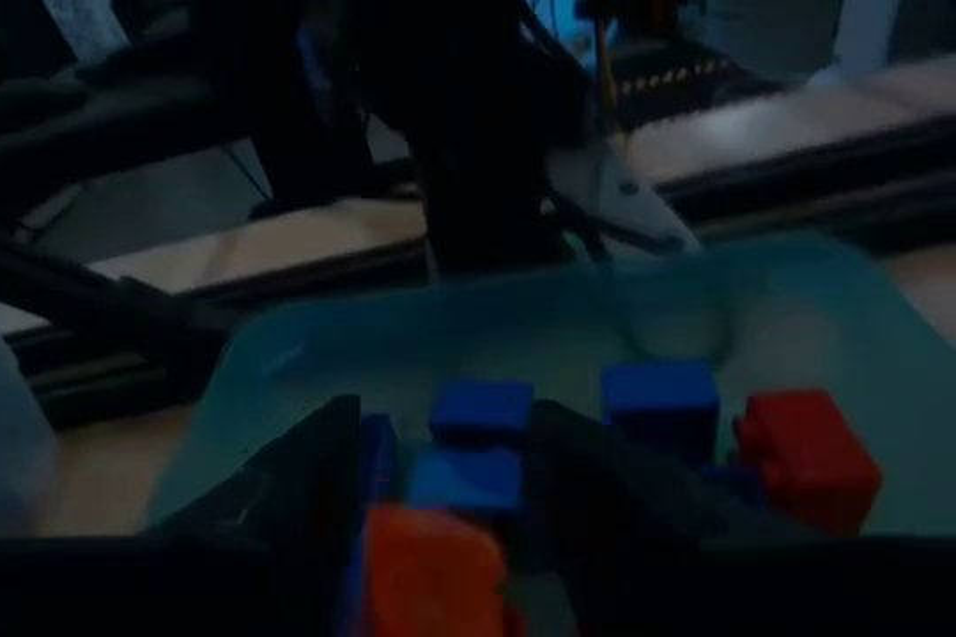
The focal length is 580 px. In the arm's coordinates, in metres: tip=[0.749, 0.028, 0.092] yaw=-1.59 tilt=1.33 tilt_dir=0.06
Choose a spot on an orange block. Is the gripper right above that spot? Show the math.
Orange block: at (432, 567)
Where the gripper would land: (485, 534)
Gap right in the picture ≈ -0.013 m
Gap up in the picture ≈ -0.005 m
Picture right, in the arm's axes = (cos(yaw), sin(yaw)) = (cos(-1.59), sin(-1.59)) = (-0.019, -1.000)
Picture up, in the arm's axes = (-sin(yaw), cos(yaw)) = (1.000, -0.019)
Move = gap right × picture right + gap up × picture up = -0.013 × (-0.019, -1.000) + (-0.005) × (1.000, -0.019) = (-0.005, 0.013) m
New position = tip + move = (0.749, 0.028) + (-0.005, 0.013) = (0.744, 0.041) m
Length of the move = √((-0.005)² + 0.013²) = 0.014 m
Lined up (within 0.02 m)? 0.014 < 0.02, so yes
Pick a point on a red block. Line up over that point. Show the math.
Red block: at (806, 450)
Where the gripper would land: (485, 534)
Gap right in the picture ≈ 0.082 m
Gap up in the picture ≈ 0.021 m
Picture right, in the arm's axes = (cos(yaw), sin(yaw)) = (cos(-1.59), sin(-1.59)) = (-0.019, -1.000)
Picture up, in the arm's axes = (-sin(yaw), cos(yaw)) = (1.000, -0.019)
Move = gap right × picture right + gap up × picture up = 0.082 × (-0.019, -1.000) + 0.021 × (1.000, -0.019) = (0.019, -0.082) m
New position = tip + move = (0.749, 0.028) + (0.019, -0.082) = (0.768, -0.054) m
Length of the move = √(0.019² + (-0.082)²) = 0.084 m
Lined up before the move (within 0.02 m)? 0.084 ≥ 0.02, so no
